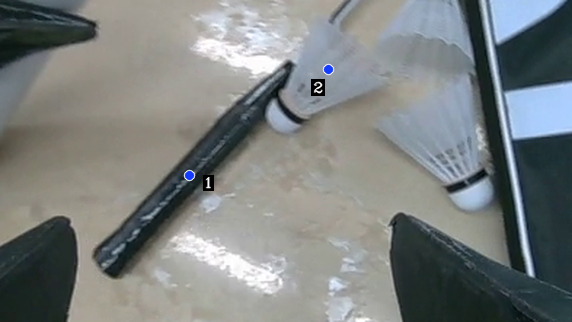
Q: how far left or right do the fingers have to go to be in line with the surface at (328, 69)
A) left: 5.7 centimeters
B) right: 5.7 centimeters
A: B)
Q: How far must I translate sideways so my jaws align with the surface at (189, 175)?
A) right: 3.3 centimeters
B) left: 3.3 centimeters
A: B)
